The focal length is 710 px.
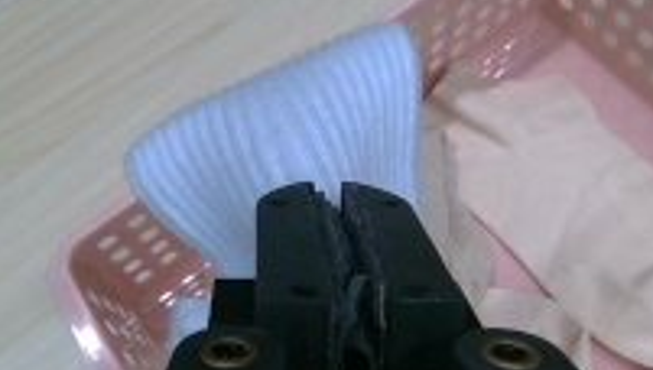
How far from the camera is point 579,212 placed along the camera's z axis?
34.8cm

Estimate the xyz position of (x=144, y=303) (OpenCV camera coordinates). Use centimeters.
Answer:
(-9.0, 5.9, 34.0)

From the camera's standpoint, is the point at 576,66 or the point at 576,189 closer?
the point at 576,189

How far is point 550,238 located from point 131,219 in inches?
7.70

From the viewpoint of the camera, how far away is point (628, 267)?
1.094 ft

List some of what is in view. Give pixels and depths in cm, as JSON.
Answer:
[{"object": "white cloth", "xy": [294, 137], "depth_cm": 14.7}]

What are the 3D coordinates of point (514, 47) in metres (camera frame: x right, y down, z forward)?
(0.099, -0.073, 0.388)

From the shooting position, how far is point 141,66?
1.325 ft

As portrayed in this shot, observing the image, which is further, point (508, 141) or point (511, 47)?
point (511, 47)

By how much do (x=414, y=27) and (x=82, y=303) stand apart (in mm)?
187

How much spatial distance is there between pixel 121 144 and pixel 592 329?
25.6 centimetres

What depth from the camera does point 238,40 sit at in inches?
16.00

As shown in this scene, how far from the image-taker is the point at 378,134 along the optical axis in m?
0.15

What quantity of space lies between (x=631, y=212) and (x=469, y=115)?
0.292 feet

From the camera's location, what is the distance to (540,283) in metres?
0.34

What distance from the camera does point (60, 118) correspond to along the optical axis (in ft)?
1.29

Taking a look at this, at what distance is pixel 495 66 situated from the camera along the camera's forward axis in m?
0.38

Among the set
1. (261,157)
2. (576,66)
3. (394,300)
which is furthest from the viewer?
(576,66)
